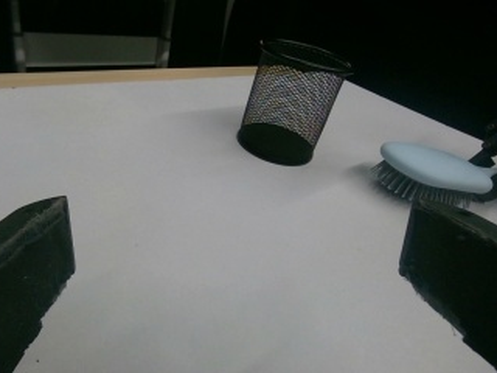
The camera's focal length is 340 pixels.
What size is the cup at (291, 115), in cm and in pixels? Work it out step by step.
Actual size ≈ 12.2 cm
Endpoints: (278, 164), (310, 45)
Size in the image = sqrt((310 - 278)^2 + (164 - 45)^2) = 123 px
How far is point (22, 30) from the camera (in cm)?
141.1
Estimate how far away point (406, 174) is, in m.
0.322
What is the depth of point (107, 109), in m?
0.354
